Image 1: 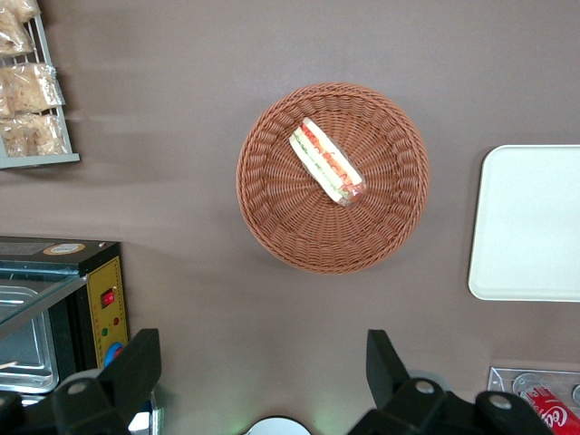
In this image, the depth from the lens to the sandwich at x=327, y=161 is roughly 0.485 meters.
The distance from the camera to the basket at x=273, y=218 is 0.596 meters.
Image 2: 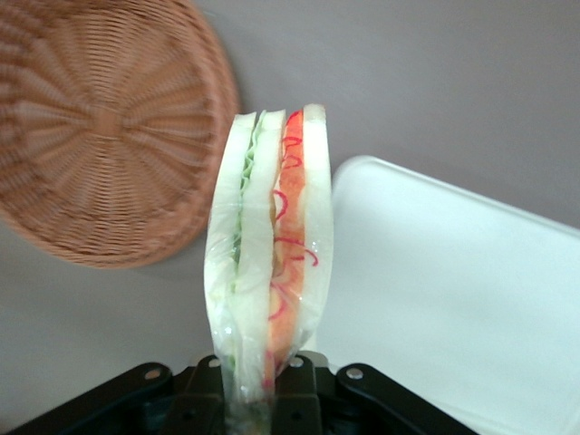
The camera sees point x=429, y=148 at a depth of 0.360 meters.
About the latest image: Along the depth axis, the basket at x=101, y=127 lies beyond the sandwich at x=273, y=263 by 0.239 meters.
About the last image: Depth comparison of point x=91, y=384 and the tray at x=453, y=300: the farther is point x=91, y=384.
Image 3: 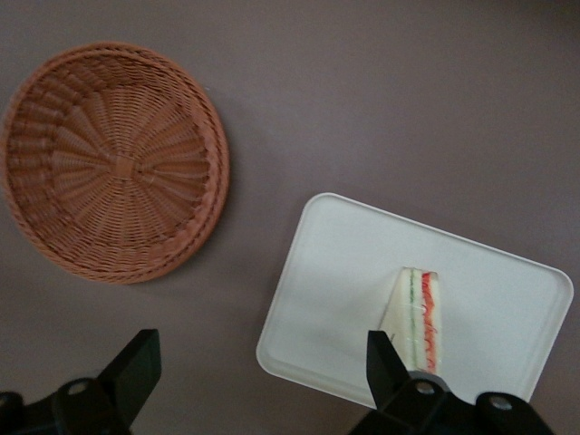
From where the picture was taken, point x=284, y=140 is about 0.472 meters away.
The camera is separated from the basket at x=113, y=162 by 0.468 meters.
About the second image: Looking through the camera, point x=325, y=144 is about 0.165 meters away.
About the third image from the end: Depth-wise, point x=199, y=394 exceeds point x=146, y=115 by 0.125 meters.
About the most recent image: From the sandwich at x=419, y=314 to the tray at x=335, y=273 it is 0.117 meters.
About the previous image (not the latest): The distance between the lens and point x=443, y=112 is 0.351 meters.
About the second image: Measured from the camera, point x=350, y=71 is 0.349 meters away.
